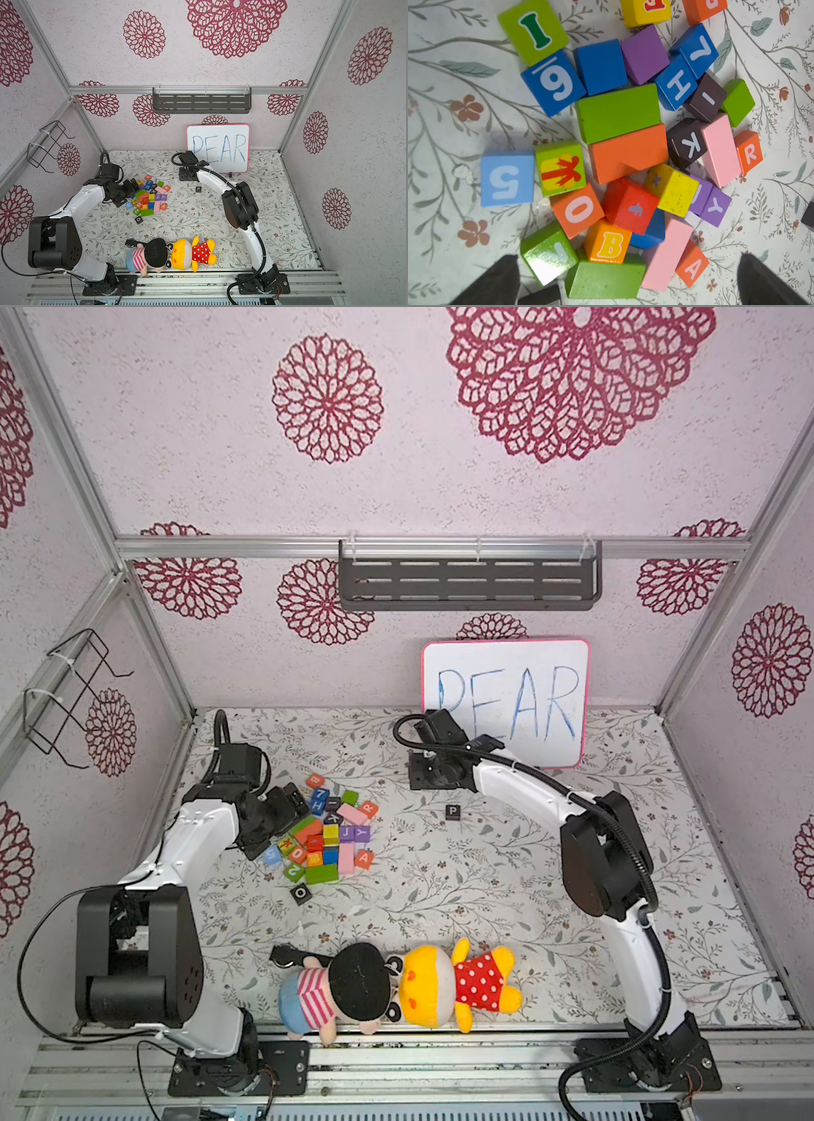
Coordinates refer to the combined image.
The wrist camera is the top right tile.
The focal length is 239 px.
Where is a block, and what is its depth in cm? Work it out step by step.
Pixel: (692, 267)
Endpoints: (679, 277), (700, 250)
Size in pixels = sqrt((700 - 679)^2 + (277 - 250)^2) = 34 px
Actual size ≈ 3.0 cm
Depth = focal length * actual size / size in pixels = 239 * 3.0 / 34 = 21.1 cm
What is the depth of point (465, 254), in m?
0.16
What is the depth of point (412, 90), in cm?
13.4
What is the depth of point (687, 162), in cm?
20.0
